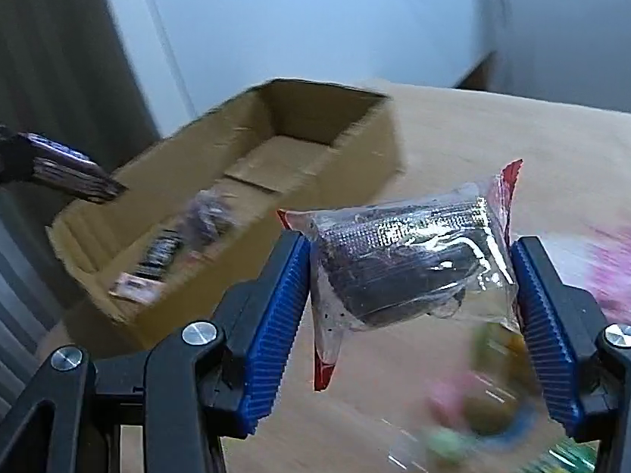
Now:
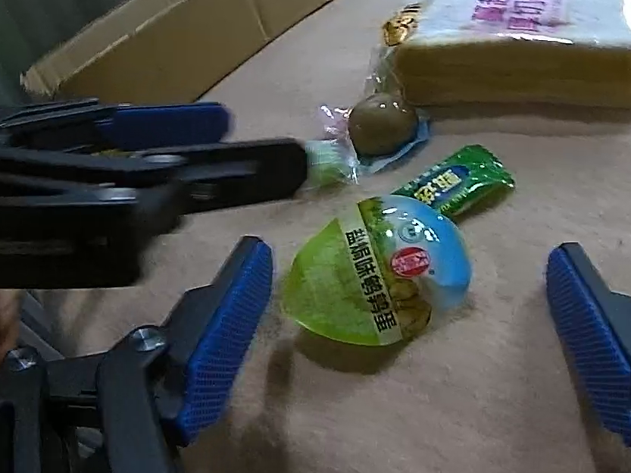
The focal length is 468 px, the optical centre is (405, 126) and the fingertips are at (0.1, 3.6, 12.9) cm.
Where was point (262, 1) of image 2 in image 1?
[325, 191]
